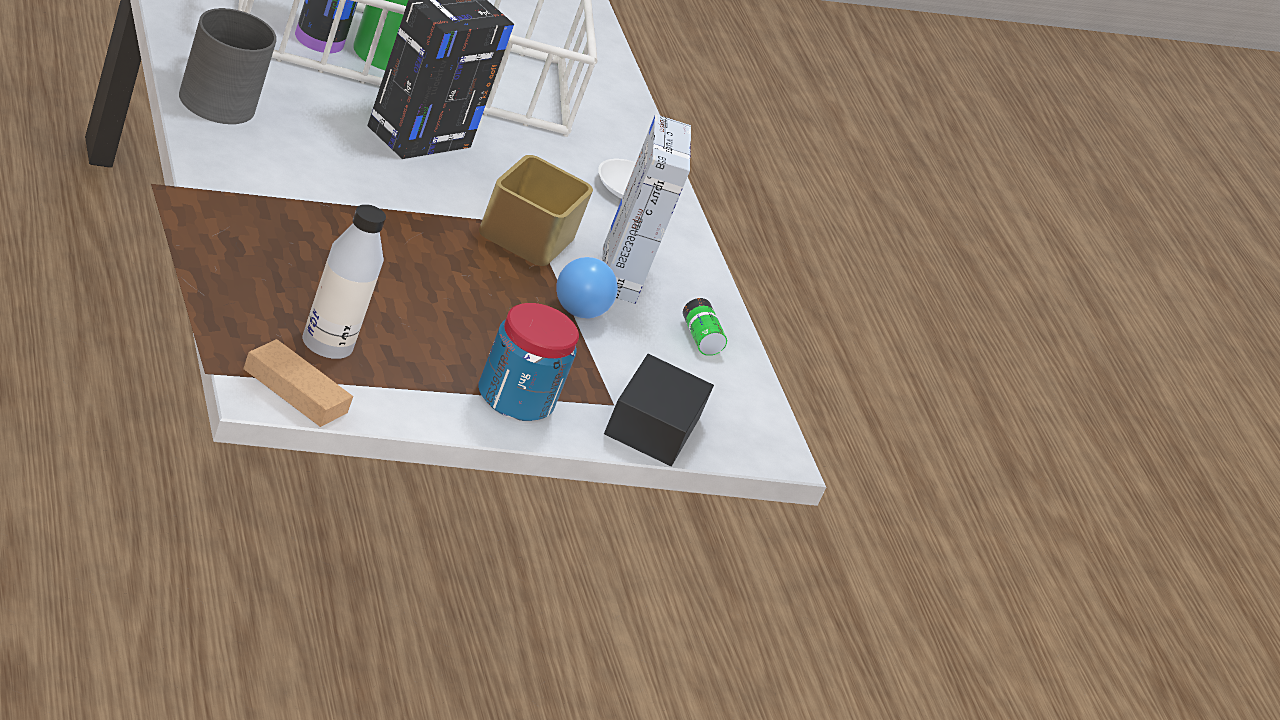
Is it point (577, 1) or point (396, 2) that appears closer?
point (396, 2)

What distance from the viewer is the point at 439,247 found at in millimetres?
2915

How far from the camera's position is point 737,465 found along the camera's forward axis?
9.097 ft

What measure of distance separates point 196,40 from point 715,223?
2216mm

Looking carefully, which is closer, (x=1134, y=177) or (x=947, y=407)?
(x=947, y=407)

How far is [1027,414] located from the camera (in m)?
4.89

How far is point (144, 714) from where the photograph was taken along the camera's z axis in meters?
3.54

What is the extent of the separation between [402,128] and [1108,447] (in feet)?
7.25

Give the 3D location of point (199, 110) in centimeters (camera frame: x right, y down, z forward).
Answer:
(-48.4, -27.4, 296.3)

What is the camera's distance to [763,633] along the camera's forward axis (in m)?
4.11

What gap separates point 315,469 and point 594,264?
1310 mm

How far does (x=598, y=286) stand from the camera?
2.85 meters

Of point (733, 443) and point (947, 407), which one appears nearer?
point (733, 443)

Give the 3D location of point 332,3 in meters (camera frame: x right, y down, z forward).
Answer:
(-0.357, -0.414, 3.133)

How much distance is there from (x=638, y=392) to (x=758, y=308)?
2150mm

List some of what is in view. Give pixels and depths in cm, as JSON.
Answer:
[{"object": "jar", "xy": [529, 362], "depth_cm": 266.0}, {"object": "bin", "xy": [535, 210], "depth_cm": 292.1}]

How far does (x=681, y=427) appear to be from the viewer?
2710 mm

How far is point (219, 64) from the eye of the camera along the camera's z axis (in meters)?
2.93
